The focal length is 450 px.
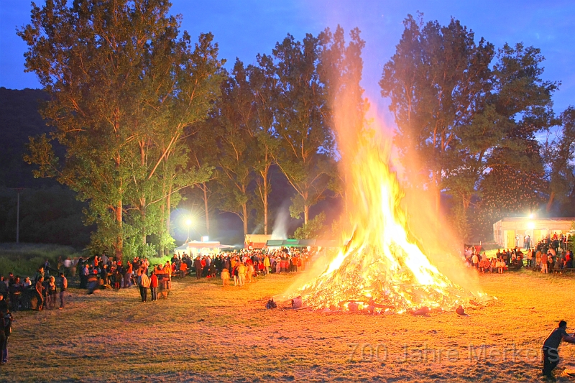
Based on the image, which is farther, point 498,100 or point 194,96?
point 498,100

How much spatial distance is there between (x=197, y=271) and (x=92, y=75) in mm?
13625

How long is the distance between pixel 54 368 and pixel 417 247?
44.7 ft

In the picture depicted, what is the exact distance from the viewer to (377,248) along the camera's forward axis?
17.7 m

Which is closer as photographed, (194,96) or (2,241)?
(194,96)

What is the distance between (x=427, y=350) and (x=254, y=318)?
234 inches

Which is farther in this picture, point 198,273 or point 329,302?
point 198,273

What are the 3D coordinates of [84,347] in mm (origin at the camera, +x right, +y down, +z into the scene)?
(-5007, 3846, 11117)

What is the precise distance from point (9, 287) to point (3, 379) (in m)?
8.99

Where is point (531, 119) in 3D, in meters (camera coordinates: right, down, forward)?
(23.29, -6.86, 43.03)

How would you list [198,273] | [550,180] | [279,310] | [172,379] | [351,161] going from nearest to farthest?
[172,379]
[279,310]
[351,161]
[198,273]
[550,180]

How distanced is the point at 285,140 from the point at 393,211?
27.2 meters

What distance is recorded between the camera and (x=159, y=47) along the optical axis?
103 feet

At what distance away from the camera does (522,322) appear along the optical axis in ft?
42.1

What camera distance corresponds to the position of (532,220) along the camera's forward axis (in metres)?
35.9

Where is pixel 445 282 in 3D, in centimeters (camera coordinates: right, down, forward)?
(587, 339, 1677)

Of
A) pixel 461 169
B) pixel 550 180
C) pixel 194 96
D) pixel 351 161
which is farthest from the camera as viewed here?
pixel 550 180

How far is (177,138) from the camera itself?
34344 millimetres

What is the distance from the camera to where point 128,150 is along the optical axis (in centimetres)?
2858

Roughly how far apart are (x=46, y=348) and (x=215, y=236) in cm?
5348

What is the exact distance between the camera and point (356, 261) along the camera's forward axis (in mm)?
17547

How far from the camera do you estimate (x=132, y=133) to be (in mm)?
27875

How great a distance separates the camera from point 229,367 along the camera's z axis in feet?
30.1
